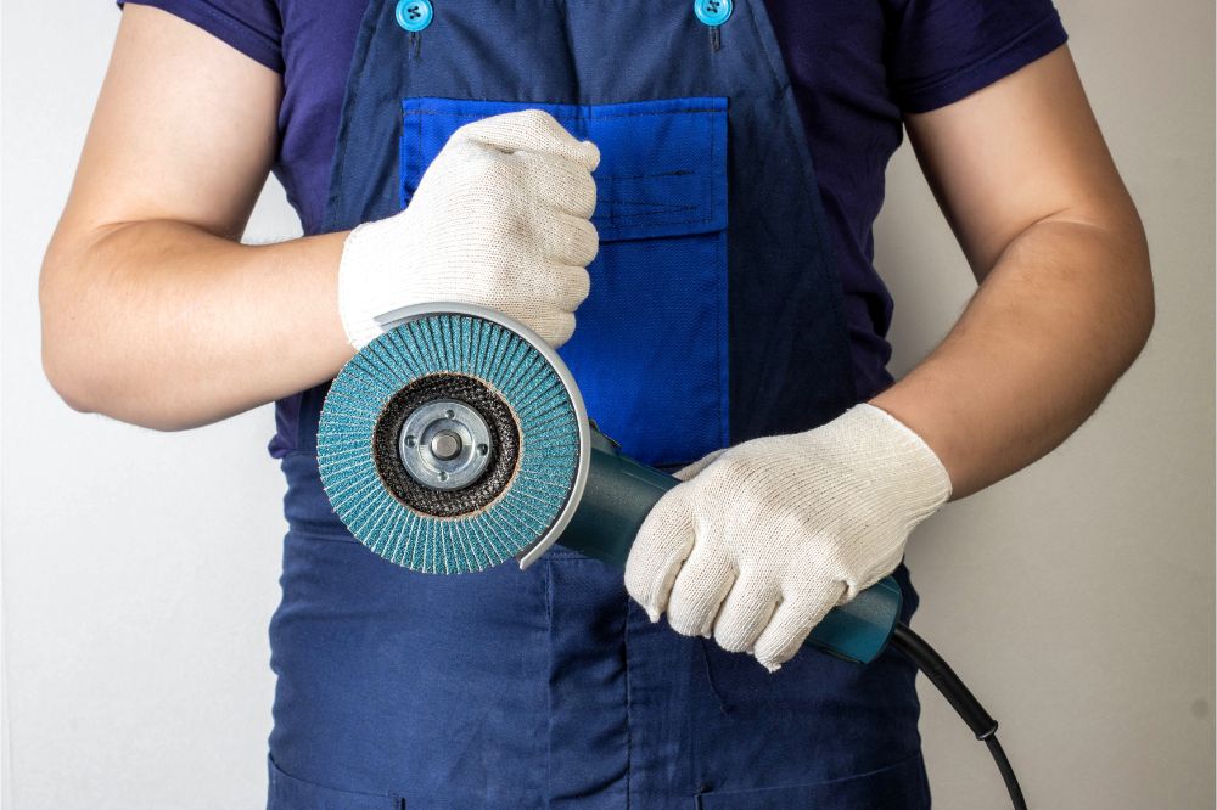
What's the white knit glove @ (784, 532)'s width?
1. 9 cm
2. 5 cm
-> 1
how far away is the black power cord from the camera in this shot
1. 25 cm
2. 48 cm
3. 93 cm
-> 3
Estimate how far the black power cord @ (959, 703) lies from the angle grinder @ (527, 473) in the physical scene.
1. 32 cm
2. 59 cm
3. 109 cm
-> 1
